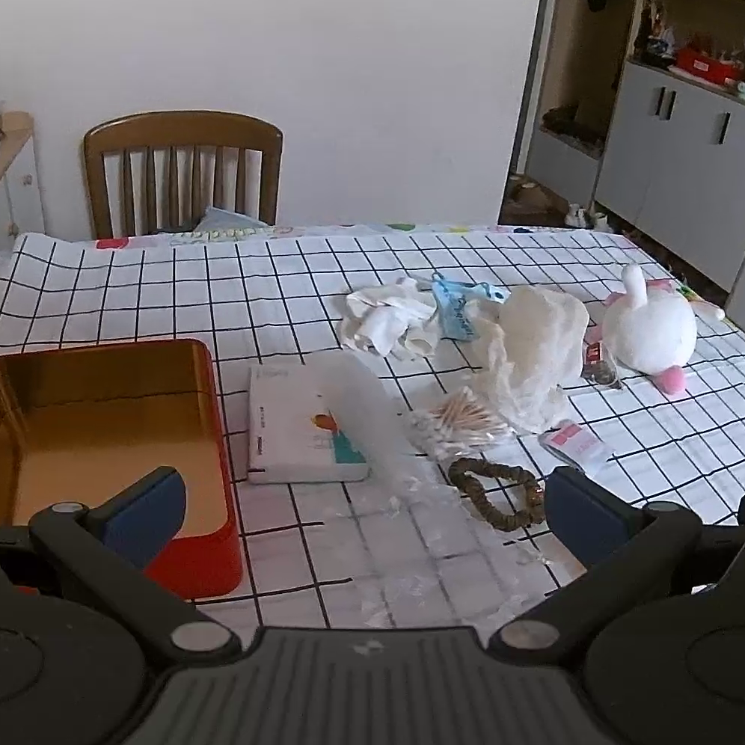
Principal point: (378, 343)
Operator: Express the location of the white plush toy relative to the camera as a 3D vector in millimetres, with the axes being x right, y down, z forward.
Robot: [275, -7, 500]
